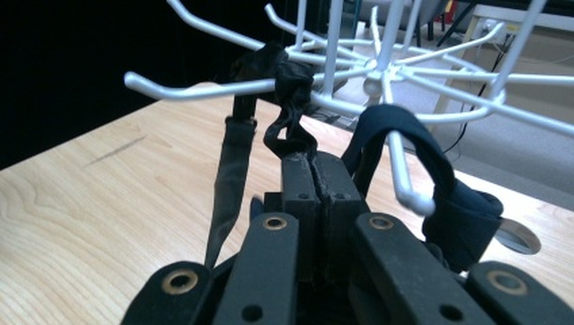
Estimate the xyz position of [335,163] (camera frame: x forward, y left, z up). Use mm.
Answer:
(103, -17, 0)

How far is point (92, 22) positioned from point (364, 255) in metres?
1.139

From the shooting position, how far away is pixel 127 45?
1030 millimetres

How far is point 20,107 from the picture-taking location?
0.826 m

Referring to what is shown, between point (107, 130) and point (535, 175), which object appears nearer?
point (107, 130)

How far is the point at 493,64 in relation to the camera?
3.718ft

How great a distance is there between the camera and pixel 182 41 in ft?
4.002

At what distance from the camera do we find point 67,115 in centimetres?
93.7

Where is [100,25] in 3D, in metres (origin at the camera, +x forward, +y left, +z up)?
(0.929, 0.590, 0.436)

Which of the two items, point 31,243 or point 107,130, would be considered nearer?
point 31,243

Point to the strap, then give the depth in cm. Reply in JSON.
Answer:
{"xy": [291, 88], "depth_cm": 11.8}

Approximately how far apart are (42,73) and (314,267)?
42.39 inches

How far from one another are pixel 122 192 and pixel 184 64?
107.3 centimetres

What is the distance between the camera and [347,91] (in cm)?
200.2

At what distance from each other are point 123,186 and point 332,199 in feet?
1.116

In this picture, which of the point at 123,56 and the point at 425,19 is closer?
the point at 123,56

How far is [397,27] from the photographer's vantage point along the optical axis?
0.126 m

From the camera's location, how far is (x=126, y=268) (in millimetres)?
268
